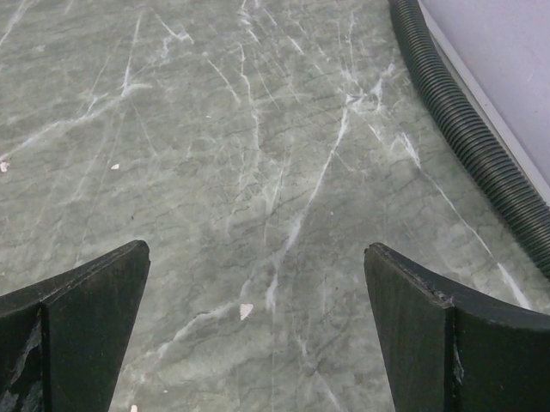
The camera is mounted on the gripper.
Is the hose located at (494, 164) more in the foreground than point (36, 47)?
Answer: Yes.
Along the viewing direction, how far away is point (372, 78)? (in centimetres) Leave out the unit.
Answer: 30.3
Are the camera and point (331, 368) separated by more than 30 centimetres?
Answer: No.
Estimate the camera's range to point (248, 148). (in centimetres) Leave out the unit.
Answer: 26.6
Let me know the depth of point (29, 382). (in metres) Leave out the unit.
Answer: 0.077
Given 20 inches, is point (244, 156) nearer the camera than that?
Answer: Yes.
